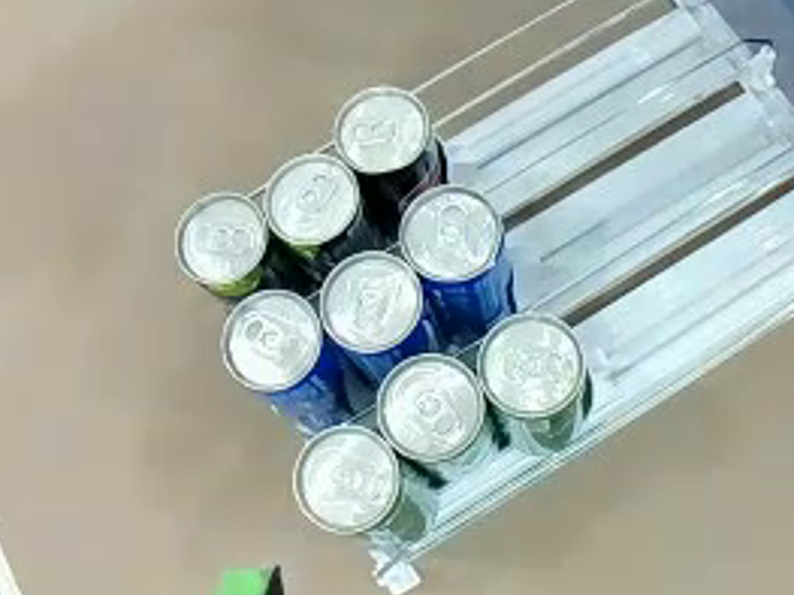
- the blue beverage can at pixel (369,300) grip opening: 5 centimeters
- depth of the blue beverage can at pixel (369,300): 53 centimeters
